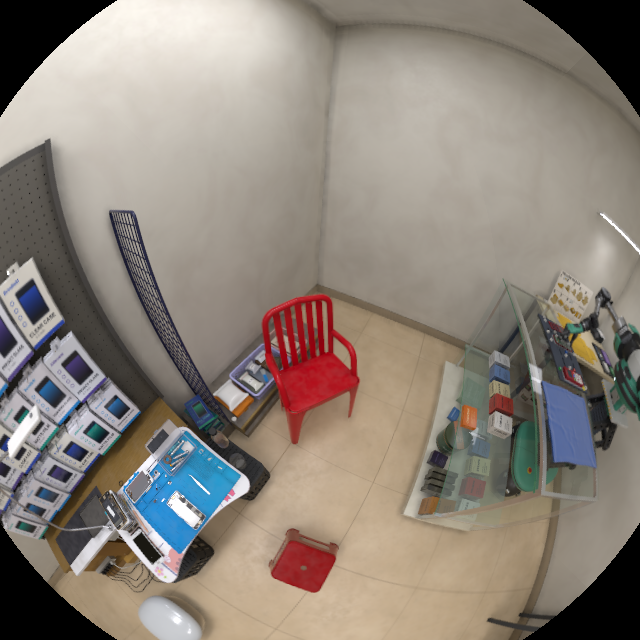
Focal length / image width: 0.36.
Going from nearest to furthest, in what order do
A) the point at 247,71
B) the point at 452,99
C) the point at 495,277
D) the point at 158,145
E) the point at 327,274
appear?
1. the point at 158,145
2. the point at 247,71
3. the point at 452,99
4. the point at 495,277
5. the point at 327,274

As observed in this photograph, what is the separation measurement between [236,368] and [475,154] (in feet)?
6.945

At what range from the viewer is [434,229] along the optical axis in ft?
4.759

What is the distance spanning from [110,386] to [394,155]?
206.4 cm

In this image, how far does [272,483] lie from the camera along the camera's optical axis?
1034 mm

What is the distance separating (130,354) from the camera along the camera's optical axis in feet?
2.313

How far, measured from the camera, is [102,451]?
0.548 metres

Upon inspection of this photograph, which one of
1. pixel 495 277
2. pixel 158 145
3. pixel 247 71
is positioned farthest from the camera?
pixel 495 277

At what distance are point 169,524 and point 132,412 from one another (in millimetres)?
510

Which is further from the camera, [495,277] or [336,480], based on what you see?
[495,277]

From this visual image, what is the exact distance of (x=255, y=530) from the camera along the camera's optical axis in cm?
81.0

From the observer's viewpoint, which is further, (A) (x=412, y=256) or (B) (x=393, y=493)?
(A) (x=412, y=256)

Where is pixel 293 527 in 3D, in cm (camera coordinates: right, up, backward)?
(-14.0, -109.7, -84.9)

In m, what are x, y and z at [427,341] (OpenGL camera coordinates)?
(0.988, -0.198, -1.934)

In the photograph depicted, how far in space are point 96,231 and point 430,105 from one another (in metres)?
1.906

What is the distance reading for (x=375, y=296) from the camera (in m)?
2.074

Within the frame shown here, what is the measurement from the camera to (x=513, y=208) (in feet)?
3.369

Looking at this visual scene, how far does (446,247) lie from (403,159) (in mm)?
723

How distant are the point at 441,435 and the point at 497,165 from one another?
5.891 ft

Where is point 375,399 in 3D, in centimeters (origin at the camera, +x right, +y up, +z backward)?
(38.6, -55.3, -149.1)

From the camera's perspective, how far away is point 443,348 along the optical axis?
1.876 metres

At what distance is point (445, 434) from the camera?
1108 millimetres

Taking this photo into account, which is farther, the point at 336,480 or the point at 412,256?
the point at 412,256
